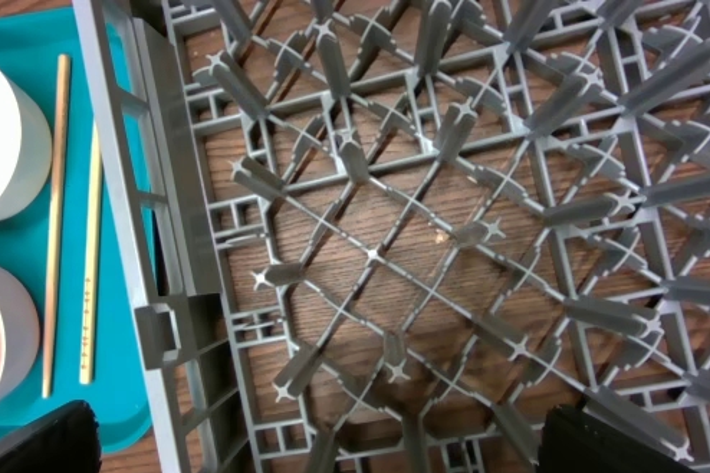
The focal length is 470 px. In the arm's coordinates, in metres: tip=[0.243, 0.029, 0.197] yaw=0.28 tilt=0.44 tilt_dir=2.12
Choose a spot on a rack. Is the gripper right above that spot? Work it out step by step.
Rack: at (173, 216)
Going straight down, the gripper lands at: (358, 312)
Error right in the image ≈ -0.099 m
Error up in the image ≈ 0.055 m
Image right, in the arm's axes = (cos(yaw), sin(yaw)) = (cos(0.28), sin(0.28)) = (0.961, 0.276)
Image up, in the arm's axes = (-sin(yaw), cos(yaw)) = (-0.276, 0.961)
Move = error right × image right + error up × image up = -0.099 × (0.961, 0.276) + 0.055 × (-0.276, 0.961) = (-0.110, 0.026) m
New position = tip + move = (0.243, 0.029) + (-0.110, 0.026) = (0.133, 0.055) m
Length of the move = √((-0.110)² + 0.026²) = 0.113 m
Lined up (within 0.02 m)? 0.113 ≥ 0.02, so no
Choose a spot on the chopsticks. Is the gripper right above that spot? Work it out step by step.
Chopsticks: at (55, 216)
Going straight down, the gripper lands at: (358, 312)
Error right in the image ≈ -0.210 m
Error up in the image ≈ 0.061 m
Image right, in the arm's axes = (cos(yaw), sin(yaw)) = (cos(0.28), sin(0.28)) = (0.961, 0.276)
Image up, in the arm's axes = (-sin(yaw), cos(yaw)) = (-0.276, 0.961)
Move = error right × image right + error up × image up = -0.210 × (0.961, 0.276) + 0.061 × (-0.276, 0.961) = (-0.219, 0.001) m
New position = tip + move = (0.243, 0.029) + (-0.219, 0.001) = (0.024, 0.030) m
Length of the move = √((-0.219)² + 0.001²) = 0.219 m
Lined up (within 0.02 m)? 0.219 ≥ 0.02, so no
